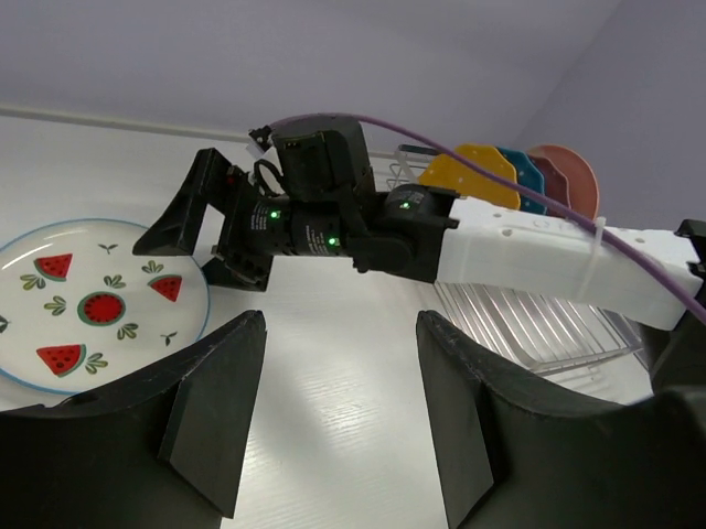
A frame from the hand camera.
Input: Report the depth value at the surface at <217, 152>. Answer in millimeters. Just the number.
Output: 387
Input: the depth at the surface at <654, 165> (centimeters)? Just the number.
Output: 76.9
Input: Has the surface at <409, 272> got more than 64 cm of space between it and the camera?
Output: no
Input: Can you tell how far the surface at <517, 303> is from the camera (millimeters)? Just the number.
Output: 725
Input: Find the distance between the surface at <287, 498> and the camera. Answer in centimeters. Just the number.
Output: 38.3
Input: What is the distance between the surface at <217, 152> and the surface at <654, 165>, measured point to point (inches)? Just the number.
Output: 30.3
